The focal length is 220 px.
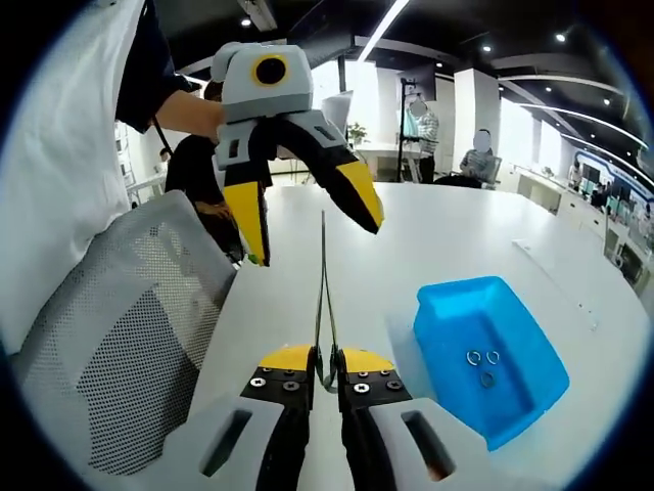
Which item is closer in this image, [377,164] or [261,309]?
[261,309]

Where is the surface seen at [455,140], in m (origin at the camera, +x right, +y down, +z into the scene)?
(2.601, -2.249, 3.465)

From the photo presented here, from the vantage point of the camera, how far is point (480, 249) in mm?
347

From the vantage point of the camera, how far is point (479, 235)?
394 mm

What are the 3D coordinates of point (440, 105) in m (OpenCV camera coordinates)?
(2.257, -2.897, 3.189)

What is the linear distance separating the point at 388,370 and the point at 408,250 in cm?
29.9

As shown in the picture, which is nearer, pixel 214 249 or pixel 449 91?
pixel 214 249

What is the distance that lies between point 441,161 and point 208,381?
475.3 centimetres

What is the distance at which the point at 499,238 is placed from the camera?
38.1cm

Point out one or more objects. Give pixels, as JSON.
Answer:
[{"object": "person", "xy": [421, 128]}, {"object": "grey mesh chair", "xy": [112, 337]}]

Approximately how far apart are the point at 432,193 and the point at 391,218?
293 millimetres

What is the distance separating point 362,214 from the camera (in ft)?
0.41

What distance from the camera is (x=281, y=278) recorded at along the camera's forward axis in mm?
299

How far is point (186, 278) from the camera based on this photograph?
0.24 metres

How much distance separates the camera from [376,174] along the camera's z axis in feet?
9.30

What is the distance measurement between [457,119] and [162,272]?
4.89 metres

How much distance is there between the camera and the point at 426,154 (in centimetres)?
201.3

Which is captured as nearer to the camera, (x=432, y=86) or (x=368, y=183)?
(x=368, y=183)
